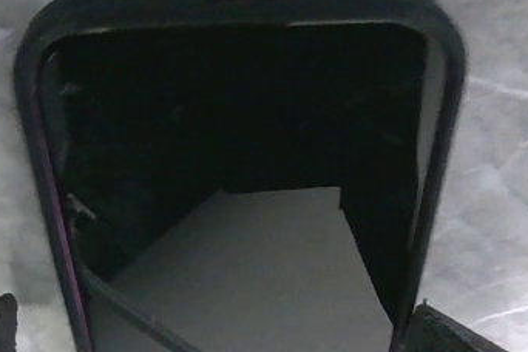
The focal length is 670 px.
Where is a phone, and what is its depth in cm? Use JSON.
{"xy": [240, 108], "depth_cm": 11.7}
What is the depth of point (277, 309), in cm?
14.9
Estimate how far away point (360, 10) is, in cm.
10.9
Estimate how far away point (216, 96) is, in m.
0.115
